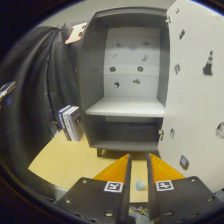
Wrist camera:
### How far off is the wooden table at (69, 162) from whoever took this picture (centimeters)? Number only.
52.8

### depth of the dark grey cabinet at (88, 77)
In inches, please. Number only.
17.3

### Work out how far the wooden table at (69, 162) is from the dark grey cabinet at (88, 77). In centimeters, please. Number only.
55.6

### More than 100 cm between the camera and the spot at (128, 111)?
no

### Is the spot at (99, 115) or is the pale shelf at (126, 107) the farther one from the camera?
spot at (99, 115)

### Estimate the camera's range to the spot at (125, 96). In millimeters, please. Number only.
646

